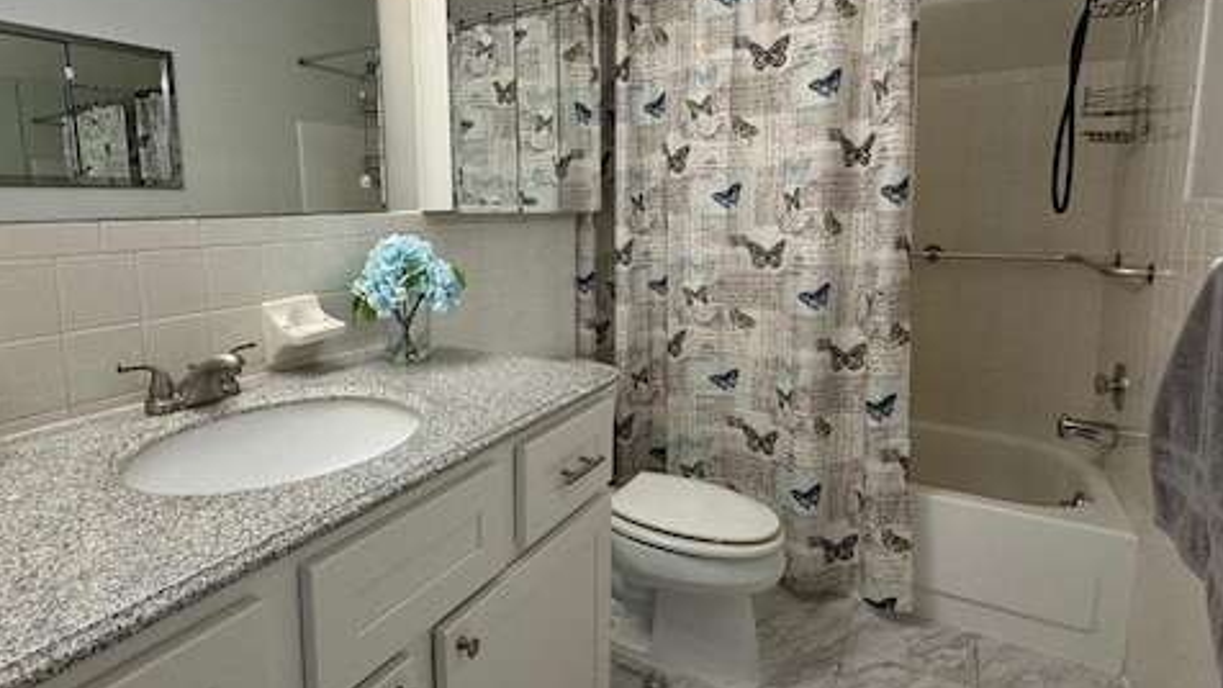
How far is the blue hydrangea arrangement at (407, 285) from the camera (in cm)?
126.5
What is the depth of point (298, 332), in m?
1.21
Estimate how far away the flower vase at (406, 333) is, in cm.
134.2
